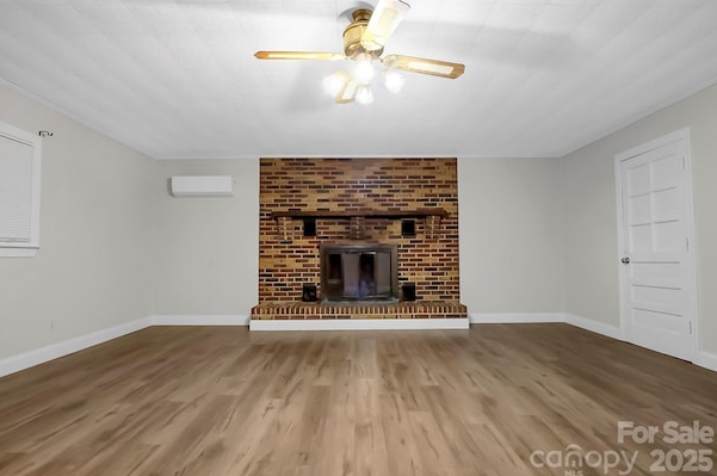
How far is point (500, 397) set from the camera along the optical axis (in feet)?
7.75

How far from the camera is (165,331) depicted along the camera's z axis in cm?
457

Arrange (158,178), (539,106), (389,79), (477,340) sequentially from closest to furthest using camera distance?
(389,79)
(539,106)
(477,340)
(158,178)

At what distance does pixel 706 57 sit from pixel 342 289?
4.27m

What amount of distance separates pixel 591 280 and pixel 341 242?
10.8 feet

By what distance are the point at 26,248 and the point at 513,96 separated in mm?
4431

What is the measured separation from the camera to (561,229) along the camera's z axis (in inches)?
201

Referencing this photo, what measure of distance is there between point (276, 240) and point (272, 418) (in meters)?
3.24

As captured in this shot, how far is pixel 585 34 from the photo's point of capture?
7.37 feet

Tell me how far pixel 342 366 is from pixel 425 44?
2.57 metres

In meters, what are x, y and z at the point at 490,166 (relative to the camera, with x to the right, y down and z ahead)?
(1.94, -1.05, 5.18)

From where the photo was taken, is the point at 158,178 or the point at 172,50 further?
the point at 158,178

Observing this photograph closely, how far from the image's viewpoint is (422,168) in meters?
5.19

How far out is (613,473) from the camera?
5.08ft

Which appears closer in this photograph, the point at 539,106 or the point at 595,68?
the point at 595,68

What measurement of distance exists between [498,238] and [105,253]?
5.04 meters

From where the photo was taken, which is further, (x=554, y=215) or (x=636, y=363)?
(x=554, y=215)

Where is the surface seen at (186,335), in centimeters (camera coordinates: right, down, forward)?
(-208, 119, 430)

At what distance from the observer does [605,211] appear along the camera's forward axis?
14.1 feet

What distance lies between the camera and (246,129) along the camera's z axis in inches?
156

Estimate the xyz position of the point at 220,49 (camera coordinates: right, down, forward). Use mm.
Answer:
(-940, -1280, 2404)

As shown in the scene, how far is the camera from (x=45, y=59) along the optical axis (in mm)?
2505

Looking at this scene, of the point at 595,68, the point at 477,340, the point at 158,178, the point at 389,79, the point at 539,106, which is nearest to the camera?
the point at 389,79
